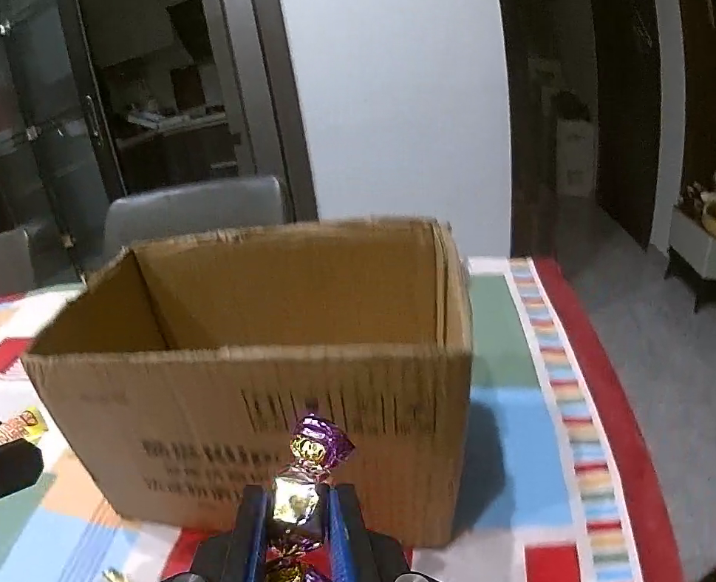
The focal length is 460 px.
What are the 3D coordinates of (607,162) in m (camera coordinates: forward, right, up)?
(2.801, 1.768, 0.972)

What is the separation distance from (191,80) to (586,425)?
3.976 meters

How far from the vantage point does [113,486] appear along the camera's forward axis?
242 mm

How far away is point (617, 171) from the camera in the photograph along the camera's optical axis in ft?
8.731

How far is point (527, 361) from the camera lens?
396 millimetres

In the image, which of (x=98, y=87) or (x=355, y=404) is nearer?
(x=355, y=404)

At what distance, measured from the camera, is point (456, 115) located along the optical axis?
1217mm

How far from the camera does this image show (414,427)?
183 millimetres

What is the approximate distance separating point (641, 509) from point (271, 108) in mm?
1387

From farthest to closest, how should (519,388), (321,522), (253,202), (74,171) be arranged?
(74,171), (253,202), (519,388), (321,522)

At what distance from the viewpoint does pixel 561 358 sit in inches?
15.55

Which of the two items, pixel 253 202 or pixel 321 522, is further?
pixel 253 202

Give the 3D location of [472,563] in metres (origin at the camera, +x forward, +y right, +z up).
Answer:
(0.229, 0.073, -0.155)

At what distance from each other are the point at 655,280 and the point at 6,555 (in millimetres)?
2574

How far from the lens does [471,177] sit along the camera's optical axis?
1300 millimetres

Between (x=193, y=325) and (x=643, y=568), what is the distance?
37.2 cm

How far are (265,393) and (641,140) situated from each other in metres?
2.900

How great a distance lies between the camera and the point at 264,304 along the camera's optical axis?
332 millimetres

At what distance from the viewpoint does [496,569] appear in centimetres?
22.3

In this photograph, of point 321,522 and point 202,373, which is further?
point 202,373

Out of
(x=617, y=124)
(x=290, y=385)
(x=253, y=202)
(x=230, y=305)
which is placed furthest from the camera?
(x=617, y=124)

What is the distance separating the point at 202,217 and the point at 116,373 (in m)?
0.562

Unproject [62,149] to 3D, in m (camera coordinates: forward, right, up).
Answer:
(1.452, -1.109, 0.610)
